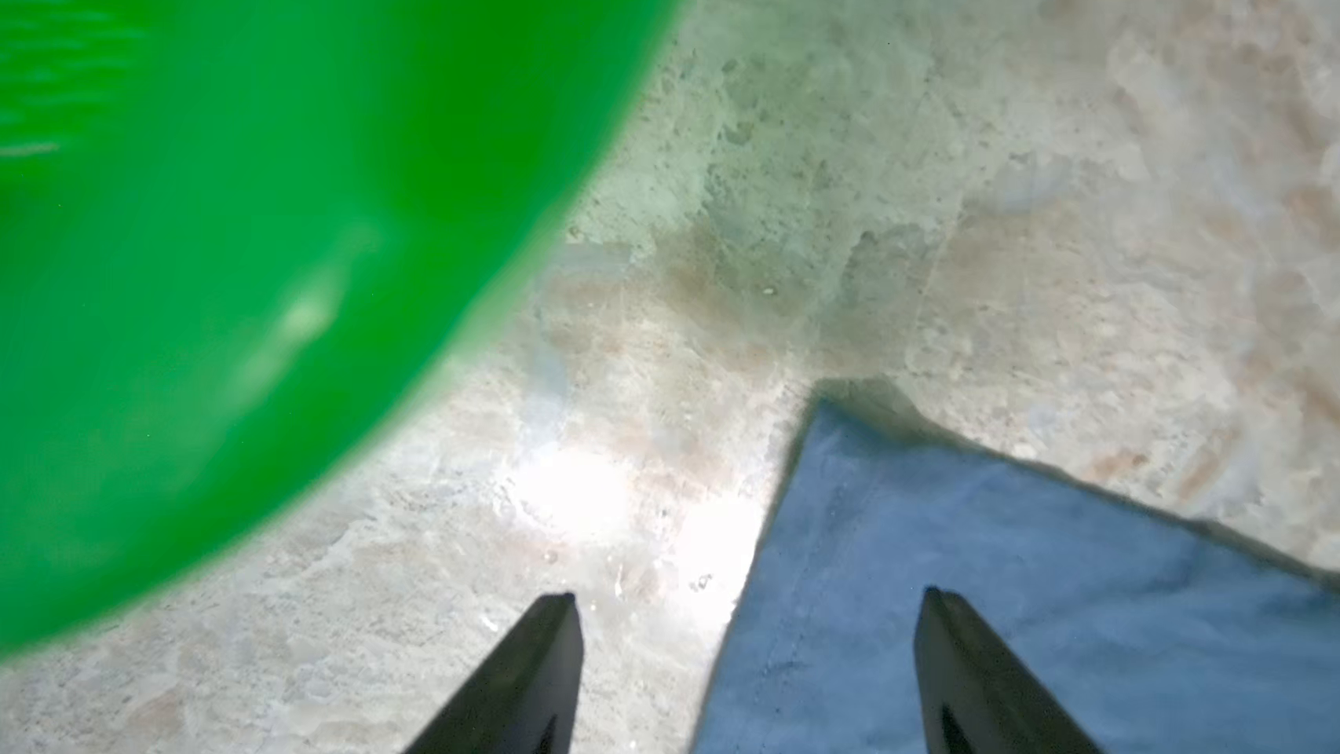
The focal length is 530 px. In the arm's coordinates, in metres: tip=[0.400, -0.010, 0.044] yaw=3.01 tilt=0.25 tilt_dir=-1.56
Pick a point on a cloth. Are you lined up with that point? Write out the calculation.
Cloth: pixel (1221, 671)
Going straight down, the gripper lands at: (750, 501)
Error right in the image ≈ 0.124 m
Error up in the image ≈ -0.047 m
Image right, in the arm's axes = (cos(yaw), sin(yaw)) = (cos(3.01), sin(3.01)) = (-0.991, 0.131)
Image up, in the arm's axes = (-sin(yaw), cos(yaw)) = (-0.131, -0.991)
Move = error right * image right + error up * image up = 0.124 * (-0.991, 0.131) + (-0.047) * (-0.131, -0.991) = (-0.117, 0.063) m
New position = tip + move = (0.400, -0.010) + (-0.117, 0.063) = (0.283, 0.053) m
Distance to move = sqrt((-0.117)^2 + 0.063^2) = 0.133 m
Lined up (within 0.02 m)? 0.133 >= 0.02, so no
